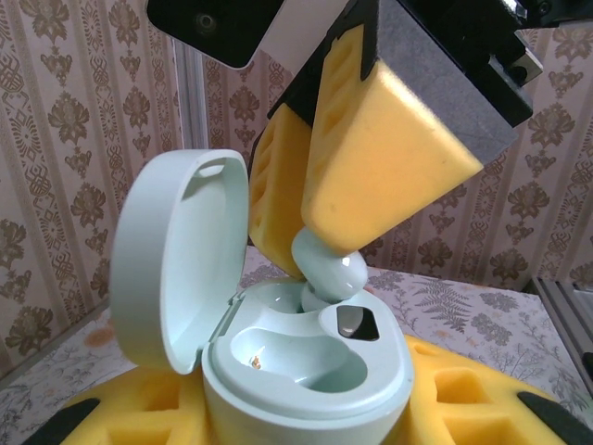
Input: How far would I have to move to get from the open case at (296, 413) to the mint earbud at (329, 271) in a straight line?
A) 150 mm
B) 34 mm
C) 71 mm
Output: B) 34 mm
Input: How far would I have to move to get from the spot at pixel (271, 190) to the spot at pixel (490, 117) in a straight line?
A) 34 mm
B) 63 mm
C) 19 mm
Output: B) 63 mm
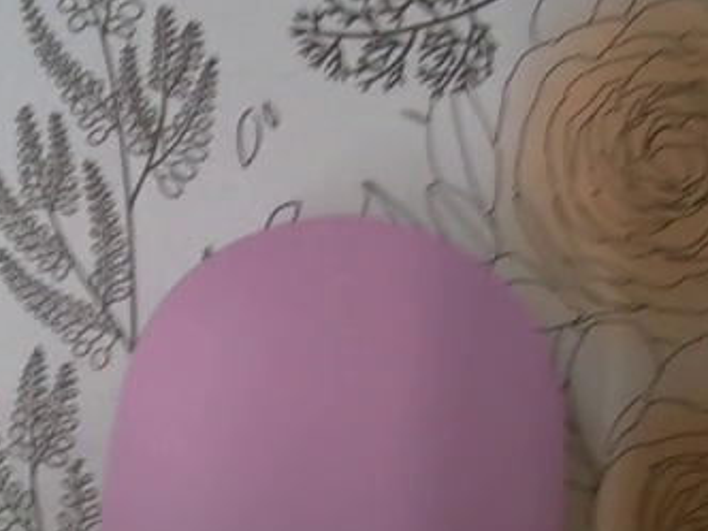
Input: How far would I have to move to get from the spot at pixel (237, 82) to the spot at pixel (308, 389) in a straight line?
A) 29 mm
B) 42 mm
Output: B) 42 mm
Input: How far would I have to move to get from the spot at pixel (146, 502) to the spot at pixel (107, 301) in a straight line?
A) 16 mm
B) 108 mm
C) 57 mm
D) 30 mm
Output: D) 30 mm
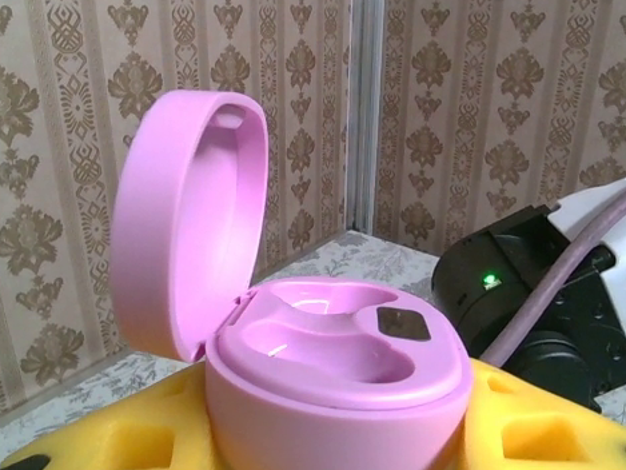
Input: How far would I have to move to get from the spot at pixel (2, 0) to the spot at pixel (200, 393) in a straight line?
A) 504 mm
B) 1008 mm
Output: A) 504 mm
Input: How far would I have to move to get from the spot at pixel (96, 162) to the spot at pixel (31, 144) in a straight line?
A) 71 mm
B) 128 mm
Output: A) 71 mm
